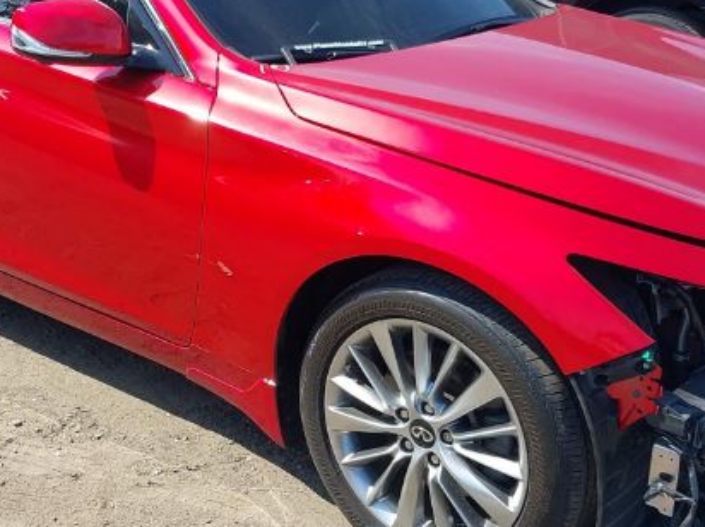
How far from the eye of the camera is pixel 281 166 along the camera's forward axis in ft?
10.4

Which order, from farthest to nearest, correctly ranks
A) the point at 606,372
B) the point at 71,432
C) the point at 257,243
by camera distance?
1. the point at 71,432
2. the point at 257,243
3. the point at 606,372

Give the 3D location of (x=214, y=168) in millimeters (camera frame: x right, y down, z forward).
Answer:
(-371, -256, 3282)

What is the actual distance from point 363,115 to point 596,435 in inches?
38.0

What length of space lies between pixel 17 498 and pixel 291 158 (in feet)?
4.14

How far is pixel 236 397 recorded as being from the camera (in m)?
3.46

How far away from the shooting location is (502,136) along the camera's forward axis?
2.99 meters

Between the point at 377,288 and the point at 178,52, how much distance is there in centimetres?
92

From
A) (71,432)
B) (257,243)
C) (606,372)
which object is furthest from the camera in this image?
(71,432)

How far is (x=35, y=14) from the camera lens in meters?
3.33

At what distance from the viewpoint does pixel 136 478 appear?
3590 millimetres

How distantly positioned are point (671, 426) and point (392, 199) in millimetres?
820

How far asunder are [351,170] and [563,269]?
1.95ft

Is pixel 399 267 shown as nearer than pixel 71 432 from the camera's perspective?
Yes

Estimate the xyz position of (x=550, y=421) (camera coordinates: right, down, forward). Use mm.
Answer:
(443, 354, 2806)

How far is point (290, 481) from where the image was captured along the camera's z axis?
11.9 feet

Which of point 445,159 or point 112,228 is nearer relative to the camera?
point 445,159

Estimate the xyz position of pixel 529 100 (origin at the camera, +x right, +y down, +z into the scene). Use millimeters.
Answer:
(466, -432, 3250)

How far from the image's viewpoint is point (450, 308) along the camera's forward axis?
114 inches

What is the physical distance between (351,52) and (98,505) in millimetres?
1480

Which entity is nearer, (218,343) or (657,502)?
(657,502)

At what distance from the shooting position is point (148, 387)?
4.13 metres

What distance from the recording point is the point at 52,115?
11.8ft
